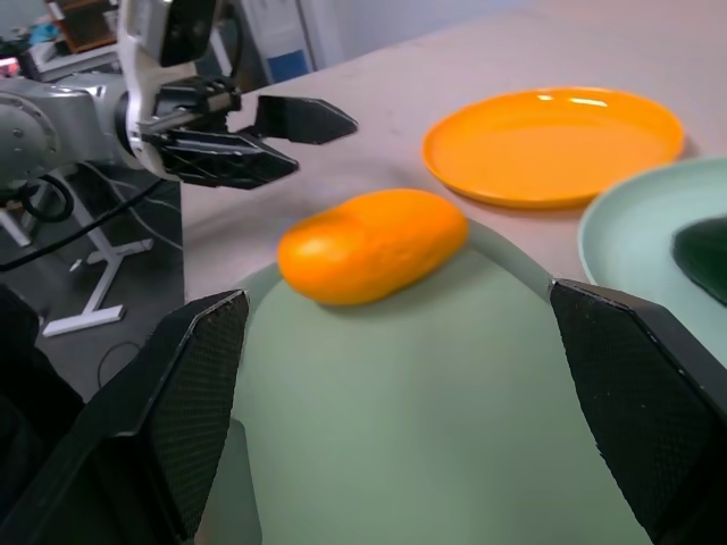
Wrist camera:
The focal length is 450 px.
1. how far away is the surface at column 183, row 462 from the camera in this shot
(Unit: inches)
Around 2.6 in
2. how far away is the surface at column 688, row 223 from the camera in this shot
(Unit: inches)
Around 10.0 in
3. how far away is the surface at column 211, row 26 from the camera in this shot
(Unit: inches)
Around 10.3 in
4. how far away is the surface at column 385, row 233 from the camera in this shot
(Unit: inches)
Around 9.3 in
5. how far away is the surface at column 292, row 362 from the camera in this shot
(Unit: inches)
Around 9.8 in
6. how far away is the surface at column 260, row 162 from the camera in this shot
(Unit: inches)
Around 9.4 in
